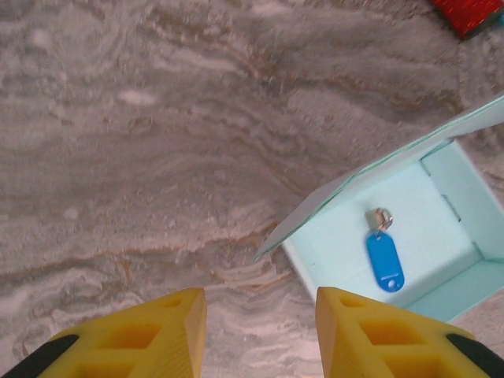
Is 'go right' good advice for getting the gripper to the blue key tag located at [382, 251], judging by the camera view? Yes.
Suppose someone pokes the blue key tag located at [382, 251] so it slides left in the picture; does it go away from the centre or toward the centre of the frame? Toward the centre.
